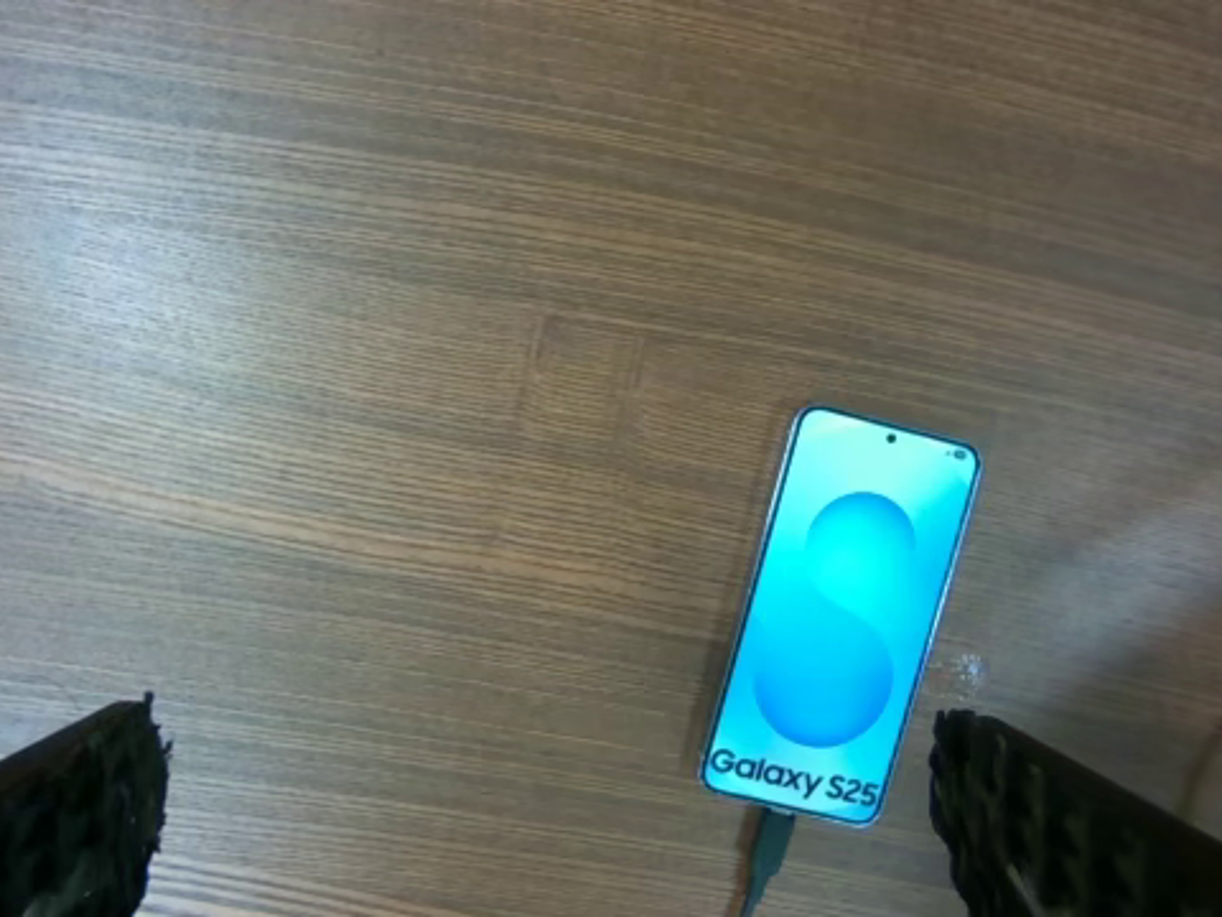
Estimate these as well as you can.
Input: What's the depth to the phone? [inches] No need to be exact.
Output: 12in
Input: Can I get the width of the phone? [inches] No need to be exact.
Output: 3in
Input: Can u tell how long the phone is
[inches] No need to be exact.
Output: 6in
